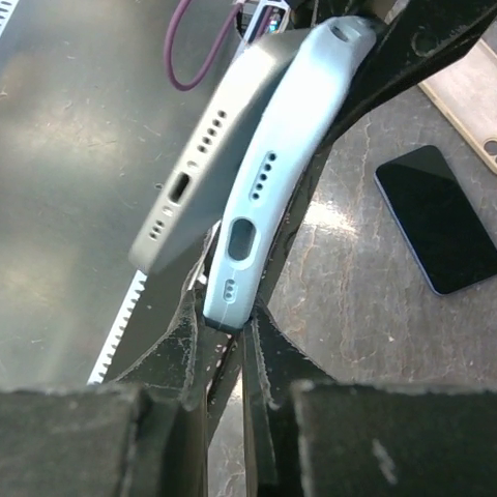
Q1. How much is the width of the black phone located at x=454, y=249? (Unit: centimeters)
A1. 7.1 cm.

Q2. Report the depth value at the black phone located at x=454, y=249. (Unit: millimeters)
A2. 428 mm.

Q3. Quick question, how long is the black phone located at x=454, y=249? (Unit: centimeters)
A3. 14.4 cm.

